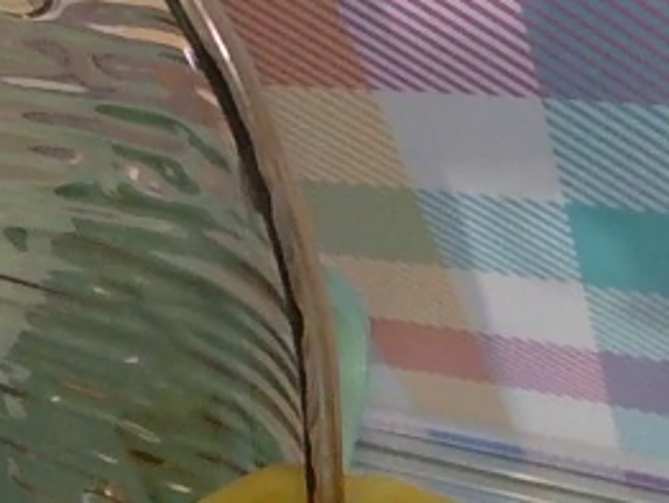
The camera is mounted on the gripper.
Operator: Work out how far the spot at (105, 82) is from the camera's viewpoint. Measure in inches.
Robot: 3.8 inches
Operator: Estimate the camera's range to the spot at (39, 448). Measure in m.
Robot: 0.128 metres
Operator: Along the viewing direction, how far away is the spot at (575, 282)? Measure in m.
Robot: 0.614 metres
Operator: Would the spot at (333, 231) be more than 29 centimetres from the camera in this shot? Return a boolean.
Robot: true
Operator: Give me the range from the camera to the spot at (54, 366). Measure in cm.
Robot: 12.0 centimetres
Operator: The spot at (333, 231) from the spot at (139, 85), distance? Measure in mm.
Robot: 561 millimetres
